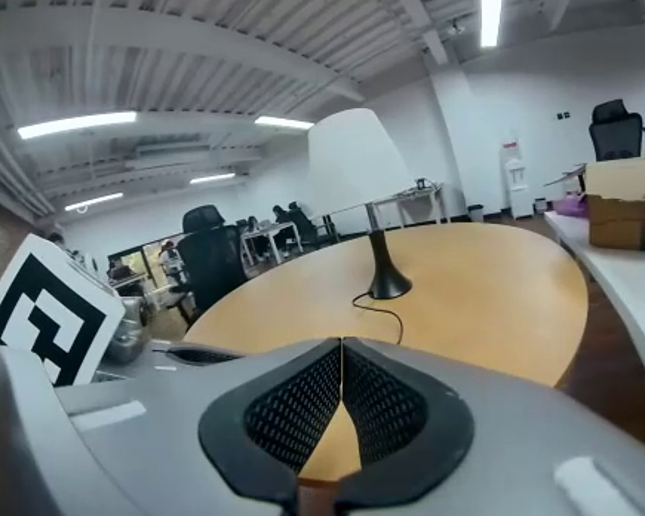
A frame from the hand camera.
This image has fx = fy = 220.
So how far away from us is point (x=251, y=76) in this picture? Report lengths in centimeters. Approximately 243.5 centimeters
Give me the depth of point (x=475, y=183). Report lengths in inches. Approximately 115.4 inches
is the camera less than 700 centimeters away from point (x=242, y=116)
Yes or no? Yes
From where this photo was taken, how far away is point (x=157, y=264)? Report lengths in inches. Approximately 175.7 inches
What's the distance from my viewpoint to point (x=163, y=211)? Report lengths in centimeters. Approximately 458.4 centimeters
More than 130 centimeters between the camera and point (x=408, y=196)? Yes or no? Yes
